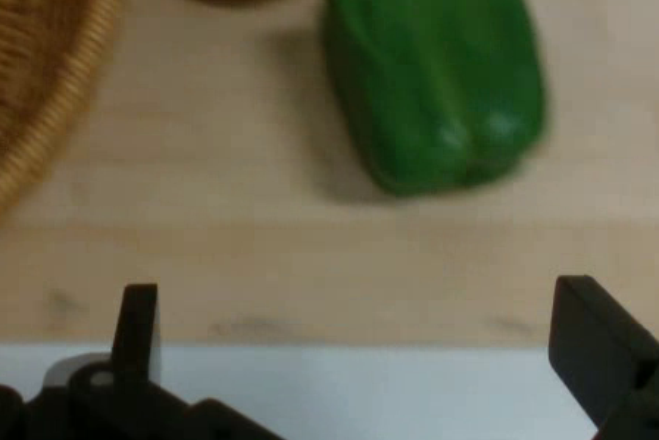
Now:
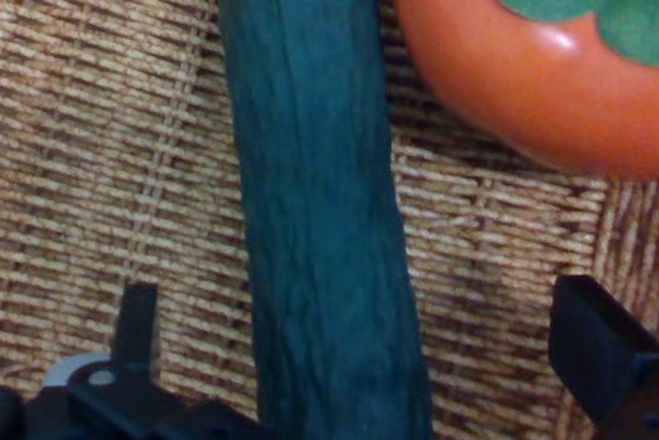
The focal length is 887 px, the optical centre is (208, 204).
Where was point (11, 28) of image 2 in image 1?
out of view
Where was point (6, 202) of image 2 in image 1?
out of view
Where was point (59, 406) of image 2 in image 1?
on the gripper
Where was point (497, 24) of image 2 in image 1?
out of view
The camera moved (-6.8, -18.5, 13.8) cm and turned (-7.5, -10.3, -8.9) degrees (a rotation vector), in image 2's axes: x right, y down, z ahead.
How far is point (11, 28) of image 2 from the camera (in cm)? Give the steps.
Match in image 1: out of view, so can't triangulate
Depth by eye ≈ 25.2 cm
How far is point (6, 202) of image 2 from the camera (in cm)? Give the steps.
Match in image 1: out of view, so can't triangulate
Depth by eye ≈ 24.8 cm
